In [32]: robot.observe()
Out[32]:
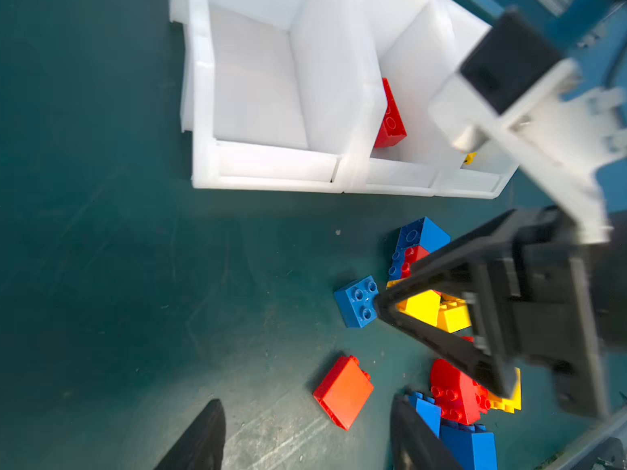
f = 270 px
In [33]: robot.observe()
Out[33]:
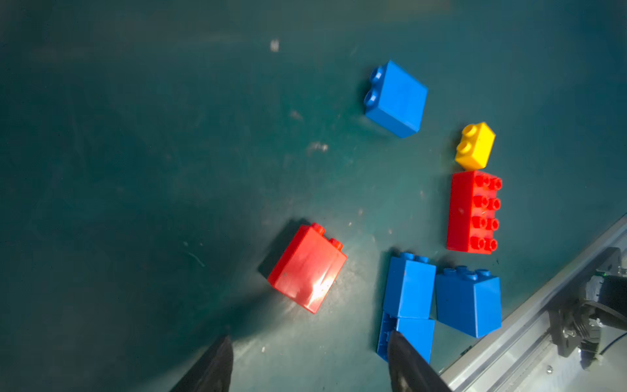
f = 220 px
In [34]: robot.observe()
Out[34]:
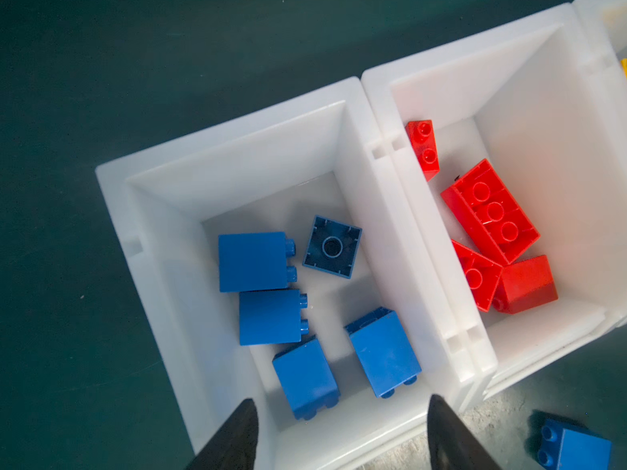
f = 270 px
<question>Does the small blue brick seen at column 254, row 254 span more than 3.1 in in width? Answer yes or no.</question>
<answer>No.</answer>
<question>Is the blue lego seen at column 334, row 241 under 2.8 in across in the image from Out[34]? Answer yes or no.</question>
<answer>Yes.</answer>
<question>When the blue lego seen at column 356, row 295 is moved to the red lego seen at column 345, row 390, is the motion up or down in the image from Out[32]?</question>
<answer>down</answer>
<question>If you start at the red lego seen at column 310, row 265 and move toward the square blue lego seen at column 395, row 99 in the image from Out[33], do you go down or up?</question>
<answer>up</answer>
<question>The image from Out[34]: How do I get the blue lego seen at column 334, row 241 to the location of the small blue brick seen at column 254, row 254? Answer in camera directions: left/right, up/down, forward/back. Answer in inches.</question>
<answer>1.9 to the left, 0.3 down, 0.8 back</answer>
